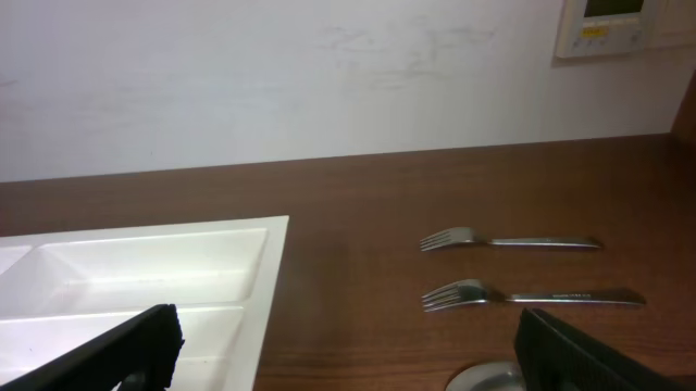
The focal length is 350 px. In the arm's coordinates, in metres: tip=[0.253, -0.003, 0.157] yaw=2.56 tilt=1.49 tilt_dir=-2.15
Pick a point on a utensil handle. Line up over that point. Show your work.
Utensil handle: at (547, 242)
Spot straight below the gripper: below the picture
Error right in the picture ≈ 0.203 m
Error up in the picture ≈ 0.238 m
Picture right, in the arm's axes = (cos(yaw), sin(yaw)) = (cos(2.56), sin(2.56)) = (-0.836, 0.549)
Picture up, in the arm's axes = (-sin(yaw), cos(yaw)) = (-0.549, -0.836)
Move = error right * picture right + error up * picture up = 0.203 * (-0.836, 0.549) + 0.238 * (-0.549, -0.836) = (-0.300, -0.088) m
Target = tip + move = (0.253, -0.003) + (-0.300, -0.088) = (-0.047, -0.091) m
Distance to move = sqrt((-0.300)^2 + (-0.088)^2) = 0.313 m
Lined up already (within 0.02 m)? 0.313 >= 0.02, so no
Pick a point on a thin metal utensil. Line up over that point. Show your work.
Thin metal utensil: at (460, 235)
Spot straight below the gripper: below the picture
Error right in the picture ≈ 0.116 m
Error up in the picture ≈ 0.258 m
Picture right, in the arm's axes = (cos(yaw), sin(yaw)) = (cos(2.56), sin(2.56)) = (-0.836, 0.549)
Picture up, in the arm's axes = (-sin(yaw), cos(yaw)) = (-0.549, -0.836)
Move = error right * picture right + error up * picture up = 0.116 * (-0.836, 0.549) + 0.258 * (-0.549, -0.836) = (-0.239, -0.152) m
Target = tip + move = (0.253, -0.003) + (-0.239, -0.152) = (0.014, -0.155) m
Distance to move = sqrt((-0.239)^2 + (-0.152)^2) = 0.283 m
Lined up already (within 0.02 m)? 0.283 >= 0.02, so no
